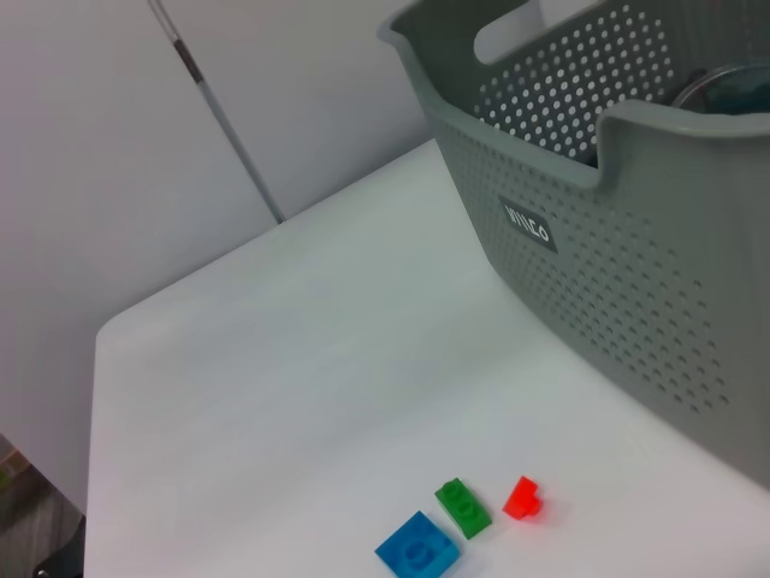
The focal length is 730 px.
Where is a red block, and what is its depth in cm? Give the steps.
Location: (522, 497)
Endpoints: (515, 518), (536, 483)
Span in pixels = √((536 − 515)² + (518 − 483)²) = 41 px
Physical span ≈ 2.0 cm
Depth = focal length × physical span / span in pixels = 730 × 2.0 / 41 = 35.6 cm
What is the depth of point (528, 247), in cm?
40.5
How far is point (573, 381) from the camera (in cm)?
43.0
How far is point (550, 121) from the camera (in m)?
0.55
